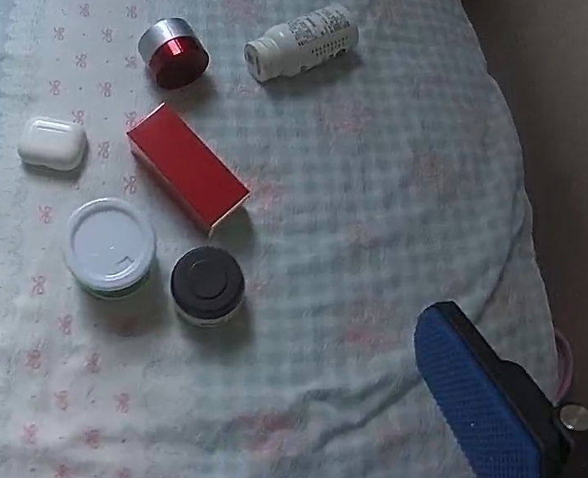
**Depth estimate for the spot at (219, 476), please. Answer in millimeters.**
Around 361 mm.

**I want to know how far the spot at (476, 266) is from the camera. Answer in millimeters.**
Around 460 mm.

**How far apart, point to point, are the spot at (29, 388) and the spot at (468, 241) (millimeters)?**
Around 401 mm.

**Say the depth of the spot at (320, 442). Answer in millimeters.**
Around 385 mm.

**How far away from the viewer does the spot at (560, 160) sit (millimeters)?**
Around 632 mm.

**Tell me the distance from the viewpoint to the spot at (468, 241). Answer in millimeters.**
Around 467 mm.

**Check whether the distance from the camera to the spot at (574, 234) is below 1000 mm. (Y/N)**
Y.

